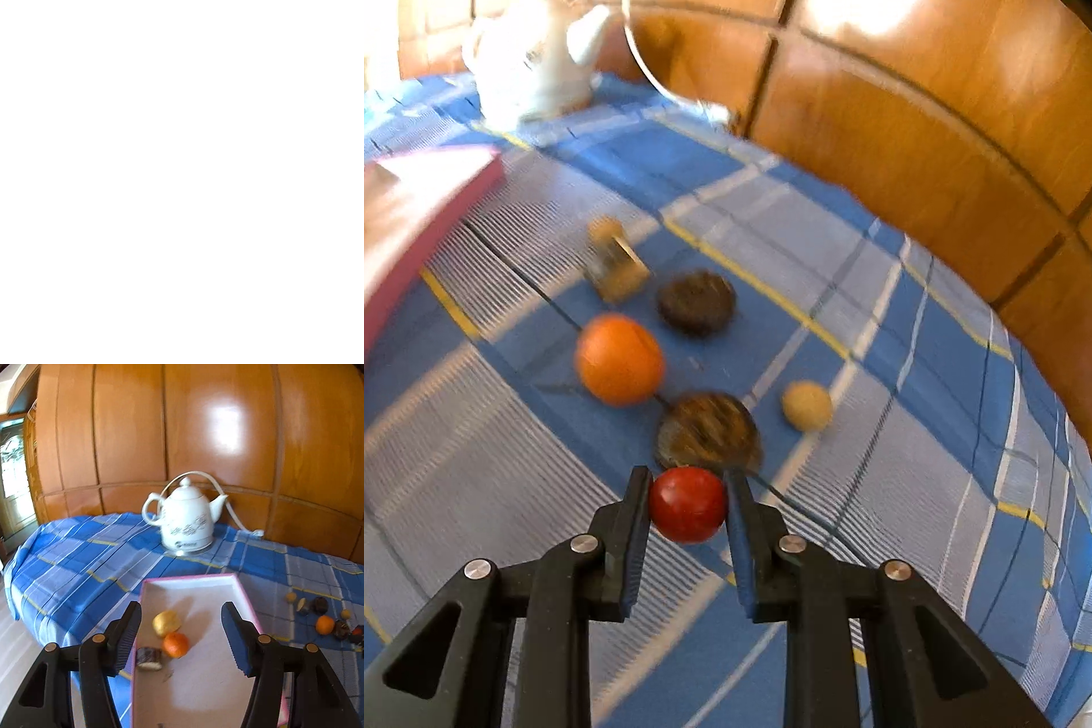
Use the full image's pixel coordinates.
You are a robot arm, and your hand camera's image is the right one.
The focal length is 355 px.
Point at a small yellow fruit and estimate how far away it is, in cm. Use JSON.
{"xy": [806, 406], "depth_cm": 18.7}
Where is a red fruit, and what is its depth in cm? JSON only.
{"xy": [689, 511], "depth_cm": 10.1}
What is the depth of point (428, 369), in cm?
16.4
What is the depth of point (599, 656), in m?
0.12
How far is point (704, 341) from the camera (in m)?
0.21
